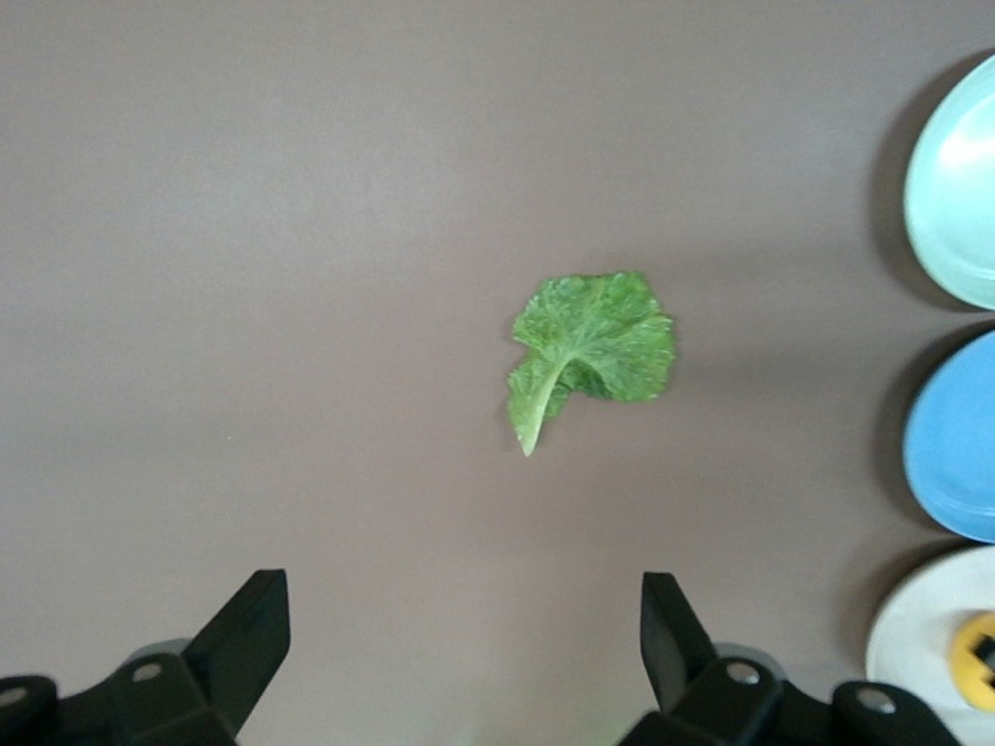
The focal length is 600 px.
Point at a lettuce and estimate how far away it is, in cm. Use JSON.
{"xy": [596, 330], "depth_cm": 49.6}
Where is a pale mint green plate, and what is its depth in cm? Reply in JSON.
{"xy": [952, 167], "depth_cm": 45.9}
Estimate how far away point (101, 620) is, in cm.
61.5
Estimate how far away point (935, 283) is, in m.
0.489
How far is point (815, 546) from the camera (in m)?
0.556
